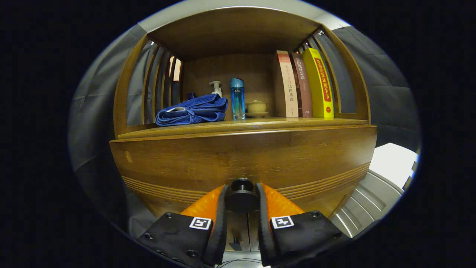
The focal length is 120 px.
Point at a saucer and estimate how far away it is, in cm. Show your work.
Location: (255, 114)
Edge pixels: (246, 115), (266, 114)
Size in the image = sqrt((266 - 246)**2 + (115 - 114)**2) = 20 px
True size ~ 7.4 cm
Distance = focal length * true size / size in the image = 120 * 7.4 / 20 = 44.4 cm
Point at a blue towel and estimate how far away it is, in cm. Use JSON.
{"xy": [203, 109], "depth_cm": 25.9}
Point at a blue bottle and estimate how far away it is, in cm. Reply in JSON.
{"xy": [237, 88], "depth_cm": 42.7}
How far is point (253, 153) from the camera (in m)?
0.16
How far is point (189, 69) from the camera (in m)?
0.47
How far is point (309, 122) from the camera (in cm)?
15.9
